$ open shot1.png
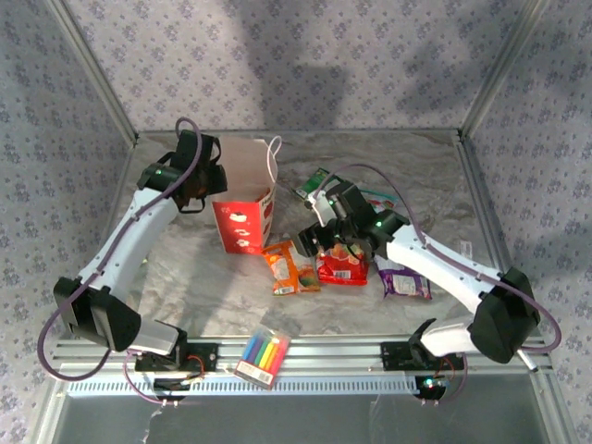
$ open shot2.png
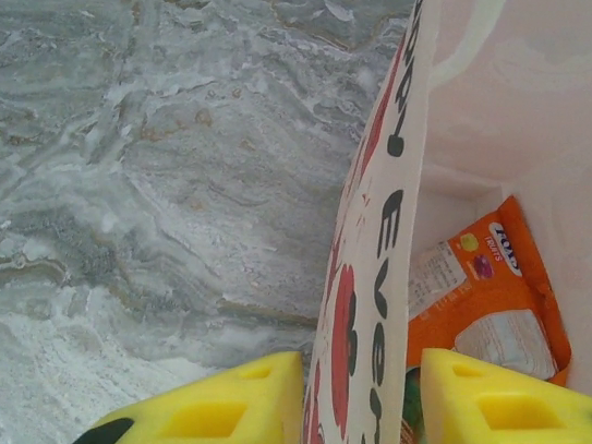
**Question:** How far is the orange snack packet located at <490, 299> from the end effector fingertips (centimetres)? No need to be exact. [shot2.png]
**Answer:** ~19cm

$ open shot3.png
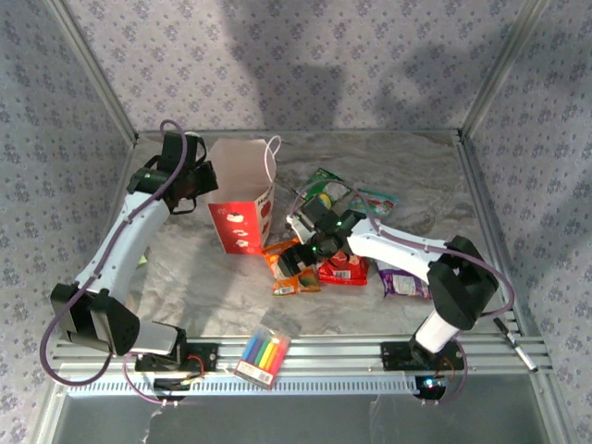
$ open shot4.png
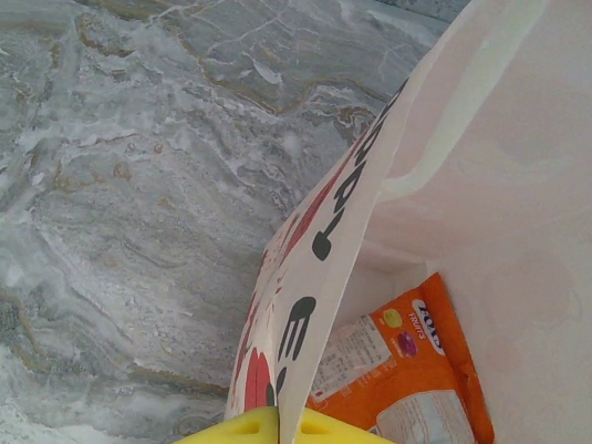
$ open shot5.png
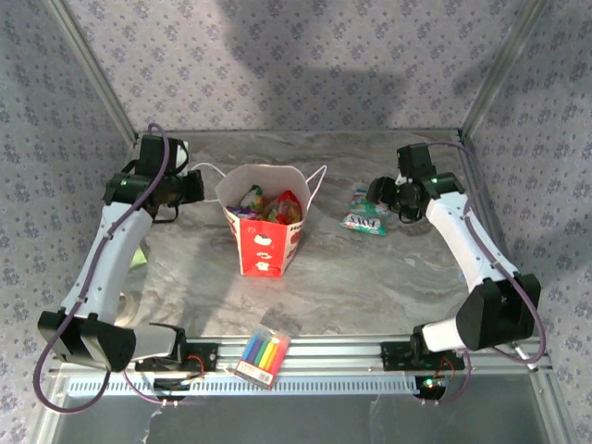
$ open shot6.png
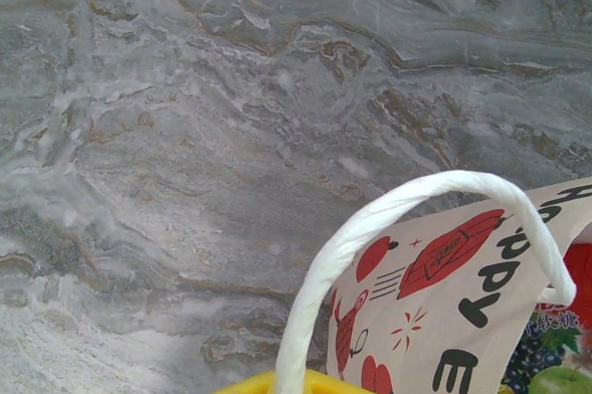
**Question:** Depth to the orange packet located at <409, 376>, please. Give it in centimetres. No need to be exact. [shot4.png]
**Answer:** ~26cm

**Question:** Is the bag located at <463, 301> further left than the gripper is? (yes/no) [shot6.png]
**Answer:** no

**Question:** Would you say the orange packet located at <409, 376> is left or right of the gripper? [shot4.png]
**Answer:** right

